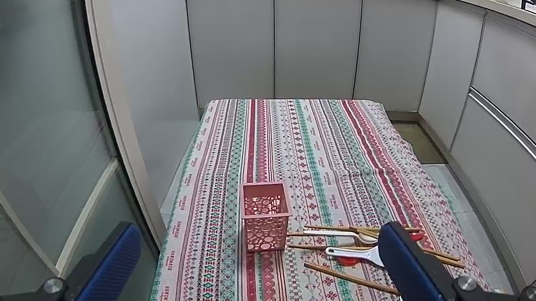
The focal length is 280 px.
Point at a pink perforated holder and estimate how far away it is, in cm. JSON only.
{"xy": [274, 214], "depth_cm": 41.4}
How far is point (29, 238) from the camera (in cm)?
24.3
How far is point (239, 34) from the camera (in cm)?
121.4
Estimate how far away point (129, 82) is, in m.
0.72
